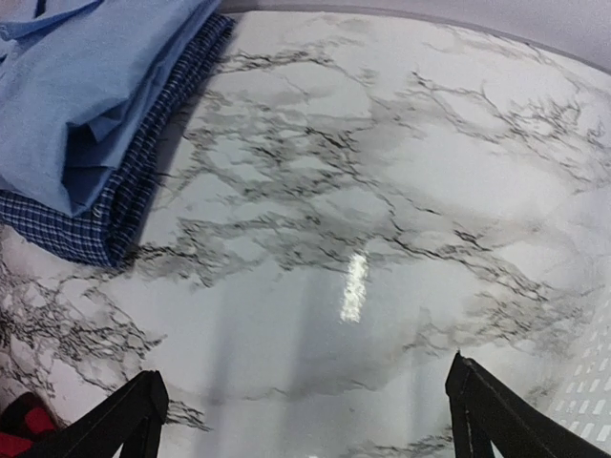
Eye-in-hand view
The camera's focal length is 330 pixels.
Say the depth of the point at (514, 171).
17.8 centimeters
Looking at this photo, what's the depth of the point at (275, 134)?
20.6 centimeters
Along the viewing direction, how far away is the point at (304, 121)?
20.7 centimeters
Compute the depth of the point at (580, 286) in camera coordinates.
14.8 centimeters
